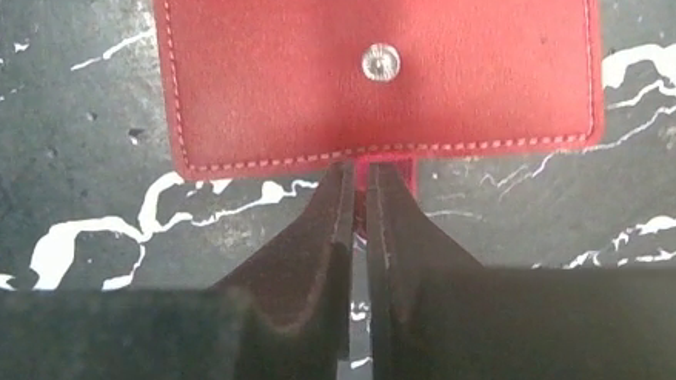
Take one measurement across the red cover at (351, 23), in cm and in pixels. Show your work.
True size ~ 10.3 cm
Opposite edges: (159, 40), (595, 3)
Apparent size = sqrt((595 - 159)**2 + (40 - 3)**2) = 438 px
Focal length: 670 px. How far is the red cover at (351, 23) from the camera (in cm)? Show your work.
Depth = focal length * true size / apparent size = 670 * 10.3 / 438 = 15.8 cm
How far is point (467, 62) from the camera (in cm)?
15.8
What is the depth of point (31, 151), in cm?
19.6
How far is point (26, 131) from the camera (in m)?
0.20
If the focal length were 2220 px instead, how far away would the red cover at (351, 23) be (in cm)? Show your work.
Depth = focal length * true size / apparent size = 2220 * 10.3 / 438 = 52.2 cm
